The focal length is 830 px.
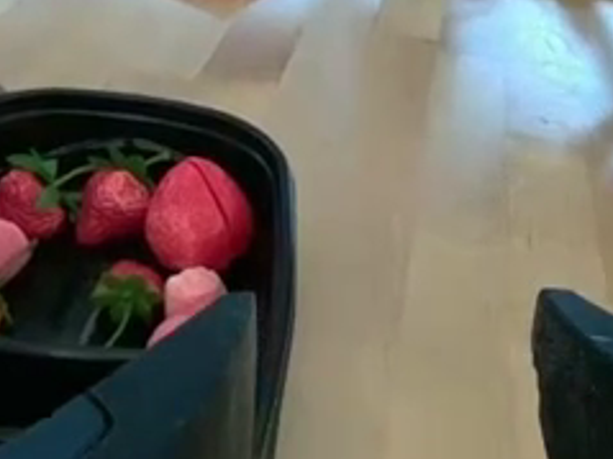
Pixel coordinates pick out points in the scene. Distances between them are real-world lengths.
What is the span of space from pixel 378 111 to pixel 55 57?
0.657 ft

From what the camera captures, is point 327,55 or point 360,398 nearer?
point 360,398

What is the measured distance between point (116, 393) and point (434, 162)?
405 millimetres

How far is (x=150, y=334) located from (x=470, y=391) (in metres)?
0.13

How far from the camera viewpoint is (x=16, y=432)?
0.28 meters

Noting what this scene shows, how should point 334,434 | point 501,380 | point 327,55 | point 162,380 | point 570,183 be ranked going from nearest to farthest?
1. point 162,380
2. point 334,434
3. point 501,380
4. point 570,183
5. point 327,55

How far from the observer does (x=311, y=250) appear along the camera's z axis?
396 mm

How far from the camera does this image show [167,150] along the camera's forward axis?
0.37 metres

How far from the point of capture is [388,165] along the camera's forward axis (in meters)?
0.46

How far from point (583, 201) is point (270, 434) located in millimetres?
269

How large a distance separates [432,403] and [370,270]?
79 mm

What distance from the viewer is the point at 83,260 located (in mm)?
364

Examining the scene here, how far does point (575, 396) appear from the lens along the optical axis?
0.09 meters

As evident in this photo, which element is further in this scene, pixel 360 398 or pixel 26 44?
pixel 26 44

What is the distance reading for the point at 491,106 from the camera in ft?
1.73

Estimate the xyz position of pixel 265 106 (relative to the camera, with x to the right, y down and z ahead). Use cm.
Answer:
(-2.4, -7.4, 49.2)

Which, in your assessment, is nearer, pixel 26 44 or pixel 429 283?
pixel 429 283

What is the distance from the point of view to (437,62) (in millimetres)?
562

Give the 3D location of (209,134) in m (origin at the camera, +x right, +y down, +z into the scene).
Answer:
(-0.044, -0.043, 0.374)

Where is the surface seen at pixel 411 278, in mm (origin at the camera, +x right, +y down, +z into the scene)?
(49, 22, 388)

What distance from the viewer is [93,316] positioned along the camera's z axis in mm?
328

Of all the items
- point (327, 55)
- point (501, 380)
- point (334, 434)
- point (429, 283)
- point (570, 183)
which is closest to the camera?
point (334, 434)

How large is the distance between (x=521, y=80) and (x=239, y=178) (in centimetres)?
26.8
